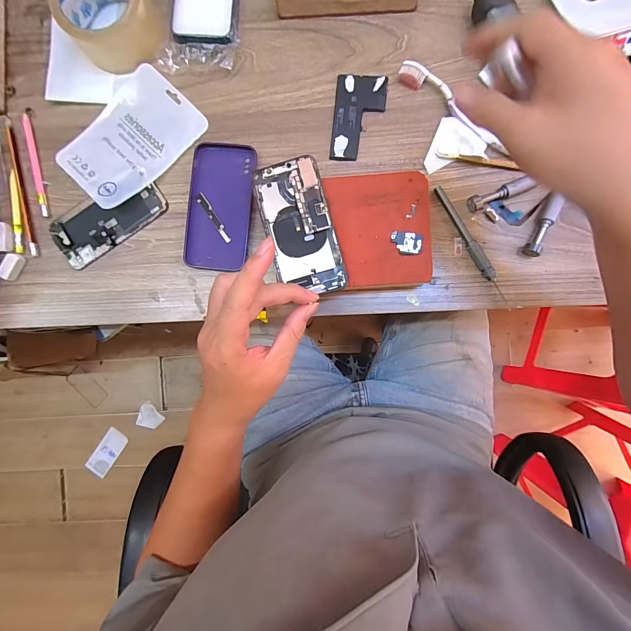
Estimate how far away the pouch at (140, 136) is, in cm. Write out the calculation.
Opposite edges: (177, 89), (79, 187)
Physical span across the line of sight: about 16.2 cm
Apparent span = sqrt((177 - 79)^2 + (187 - 89)^2) = 139 px
Focal length: about 330 px
Distance = focal length * physical span / apparent span = 330 * 16.2 / 139 = 38.5 cm
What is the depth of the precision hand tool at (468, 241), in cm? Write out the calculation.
Opposite edges: (436, 187), (495, 284)
Physical span across the line of sight: about 12.7 cm
Apparent span = sqrt((495 - 436)^2 + (284 - 187)^2) = 114 px
Distance = focal length * physical span / apparent span = 330 * 12.7 / 114 = 36.8 cm
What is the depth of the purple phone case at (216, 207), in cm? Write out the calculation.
Opposite edges: (225, 143), (212, 271)
Physical span across the line of sight: about 14.9 cm
Apparent span = sqrt((225 - 212)^2 + (271 - 143)^2) = 129 px
Distance = focal length * physical span / apparent span = 330 * 14.9 / 129 = 38.1 cm
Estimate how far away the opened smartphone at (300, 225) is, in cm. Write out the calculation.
Opposite edges: (282, 161), (319, 295)
Physical span across the line of sight: about 14.3 cm
Apparent span = sqrt((319 - 282)^2 + (295 - 161)^2) = 139 px
Distance = focal length * physical span / apparent span = 330 * 14.3 / 139 = 33.9 cm
